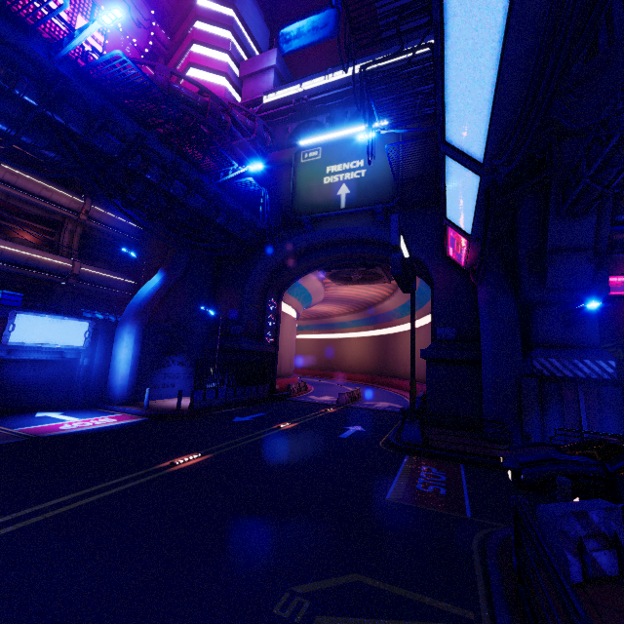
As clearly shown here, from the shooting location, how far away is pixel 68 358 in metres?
17.2

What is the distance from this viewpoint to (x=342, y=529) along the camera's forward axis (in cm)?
600

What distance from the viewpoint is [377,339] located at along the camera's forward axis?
49062 mm

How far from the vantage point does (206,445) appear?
11.1 m

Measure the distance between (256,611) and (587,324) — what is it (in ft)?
53.1

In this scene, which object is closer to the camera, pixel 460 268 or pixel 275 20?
pixel 460 268

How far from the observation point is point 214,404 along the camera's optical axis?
60.2 ft

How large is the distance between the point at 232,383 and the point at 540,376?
16455mm

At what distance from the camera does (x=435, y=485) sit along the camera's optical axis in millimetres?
8555

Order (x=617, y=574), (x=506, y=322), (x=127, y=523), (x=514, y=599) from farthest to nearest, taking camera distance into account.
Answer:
1. (x=506, y=322)
2. (x=127, y=523)
3. (x=617, y=574)
4. (x=514, y=599)

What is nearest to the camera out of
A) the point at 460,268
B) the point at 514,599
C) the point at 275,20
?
the point at 514,599

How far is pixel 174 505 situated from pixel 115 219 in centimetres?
2438

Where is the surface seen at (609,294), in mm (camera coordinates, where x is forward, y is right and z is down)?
(15594, 14887, -853)

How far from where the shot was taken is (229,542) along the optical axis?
212 inches

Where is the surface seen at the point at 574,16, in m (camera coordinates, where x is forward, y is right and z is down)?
(3.12, 2.63, -2.96)

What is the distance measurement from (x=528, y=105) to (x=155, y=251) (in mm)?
26616

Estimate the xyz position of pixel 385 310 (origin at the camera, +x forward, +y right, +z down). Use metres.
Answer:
(42.97, 10.14, -0.20)

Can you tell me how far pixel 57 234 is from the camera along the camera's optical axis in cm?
2167

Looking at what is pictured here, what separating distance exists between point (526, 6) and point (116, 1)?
107 feet

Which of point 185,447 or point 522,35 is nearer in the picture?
point 522,35

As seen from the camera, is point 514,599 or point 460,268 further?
point 460,268

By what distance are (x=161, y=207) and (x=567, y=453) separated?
19298mm

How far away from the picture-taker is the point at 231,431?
13.4 m
